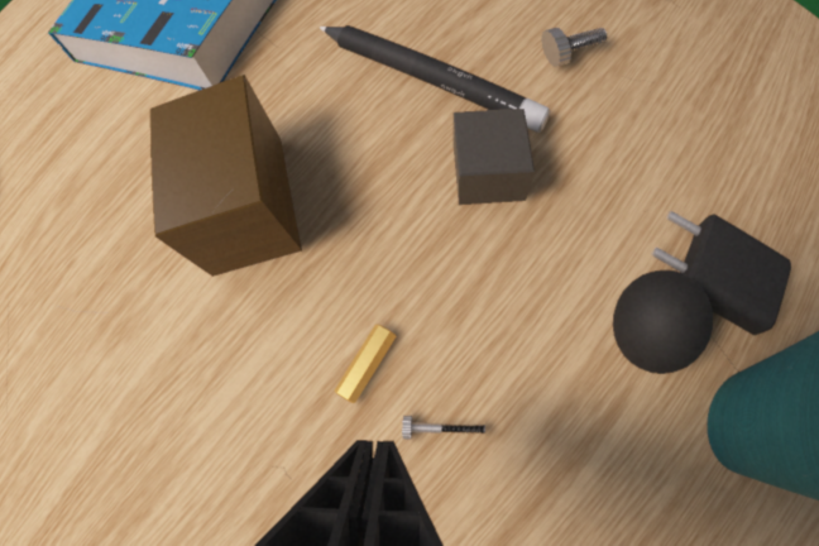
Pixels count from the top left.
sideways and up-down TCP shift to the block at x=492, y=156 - 3.9 centimeters to the right, 8.6 centimeters up
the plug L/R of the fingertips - Right
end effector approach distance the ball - 4.7 centimeters
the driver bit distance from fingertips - 7.9 centimeters
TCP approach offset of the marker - 12.0 centimeters
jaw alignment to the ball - 9.5 centimeters to the right, 2.6 centimeters up
